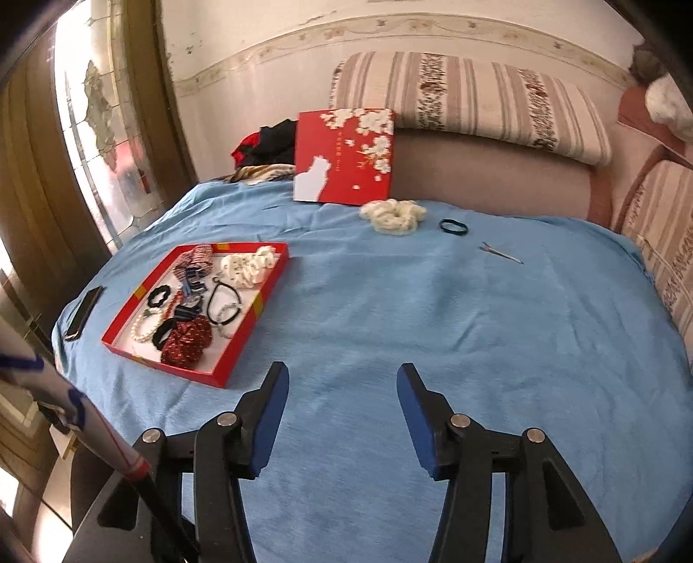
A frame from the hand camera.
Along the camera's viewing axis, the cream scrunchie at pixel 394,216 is 0.477 m out.
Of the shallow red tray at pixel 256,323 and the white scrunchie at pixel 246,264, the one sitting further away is the white scrunchie.
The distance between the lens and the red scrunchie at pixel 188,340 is 0.260 m.
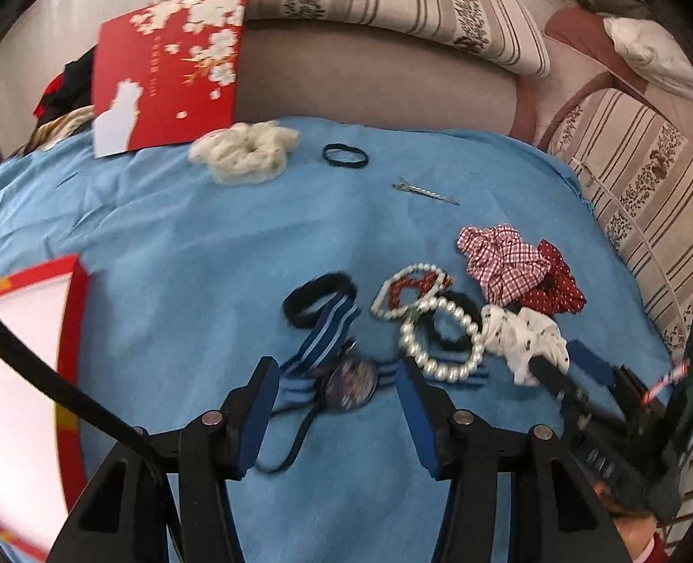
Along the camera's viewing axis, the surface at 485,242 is 0.241 m out.
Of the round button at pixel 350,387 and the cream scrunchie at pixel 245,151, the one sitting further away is the cream scrunchie.
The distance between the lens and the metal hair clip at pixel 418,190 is 0.309 m.
